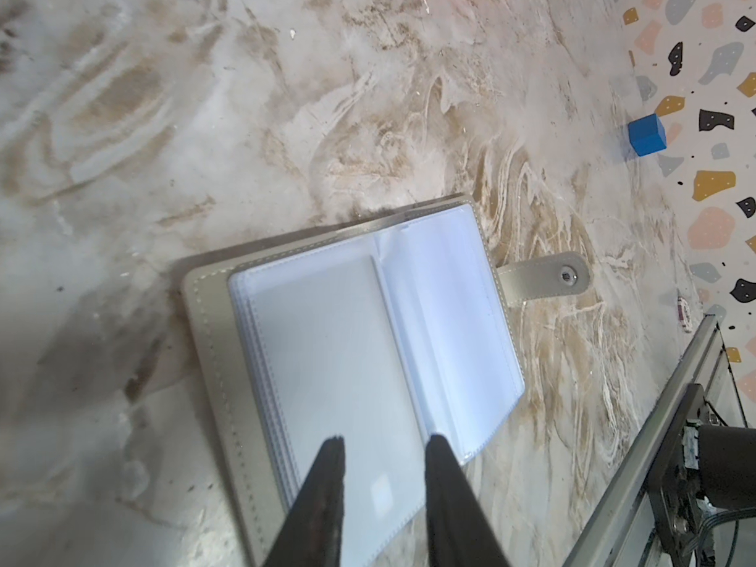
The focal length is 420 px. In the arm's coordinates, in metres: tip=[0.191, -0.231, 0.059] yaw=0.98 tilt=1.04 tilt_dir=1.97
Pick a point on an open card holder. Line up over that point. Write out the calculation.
Open card holder: pixel (362, 327)
Going straight down, the gripper lands at: (271, 448)
Gap right in the picture ≈ 0.030 m
Gap up in the picture ≈ 0.036 m
Picture right, in the arm's axes = (cos(yaw), sin(yaw)) = (cos(0.98), sin(0.98)) = (0.557, 0.830)
Picture up, in the arm's axes = (-sin(yaw), cos(yaw)) = (-0.830, 0.557)
Move = gap right × picture right + gap up × picture up = 0.030 × (0.557, 0.830) + 0.036 × (-0.830, 0.557) = (-0.013, 0.045) m
Goal = tip + move = (0.191, -0.231) + (-0.013, 0.045) = (0.178, -0.186) m
Distance to move = √((-0.013)² + 0.045²) = 0.047 m
Lined up already (within 0.02 m)? 0.047 ≥ 0.02, so no
